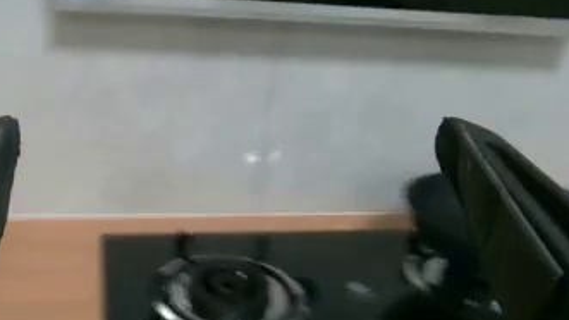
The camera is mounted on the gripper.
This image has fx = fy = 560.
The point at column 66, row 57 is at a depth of 0.761 m.
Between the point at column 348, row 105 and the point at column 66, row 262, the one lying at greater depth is the point at column 348, row 105.
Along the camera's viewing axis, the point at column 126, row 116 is 0.822 m out.
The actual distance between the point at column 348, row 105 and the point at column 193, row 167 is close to 0.272 m.
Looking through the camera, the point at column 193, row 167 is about 0.891 m away.
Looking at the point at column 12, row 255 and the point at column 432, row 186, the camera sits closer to the point at column 12, row 255.
